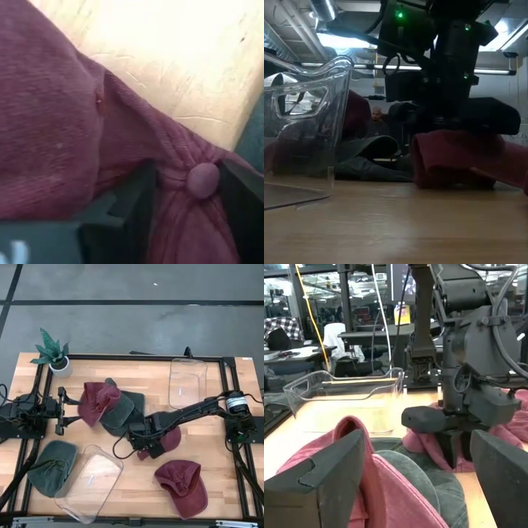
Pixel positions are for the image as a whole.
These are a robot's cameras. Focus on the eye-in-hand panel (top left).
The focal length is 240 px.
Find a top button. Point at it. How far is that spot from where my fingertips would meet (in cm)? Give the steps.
Where the fingertips would meet: pixel (183, 172), depth ≈ 10.9 cm
Top button: pixel (203, 180), depth ≈ 10.4 cm
Forward = object depth − fingertip depth = 10.4 − 10.9 = -0.5 cm
Right of the fingertips ≈ 0.8 cm
Down from the fingertips ≈ 0.3 cm
Distance = √(forward² + right² + down²) = √((-0.5)² + 0.8² + 0.3²) = 1.0 cm
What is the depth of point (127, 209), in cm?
6.3
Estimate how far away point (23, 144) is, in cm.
7.3
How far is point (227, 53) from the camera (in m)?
0.102
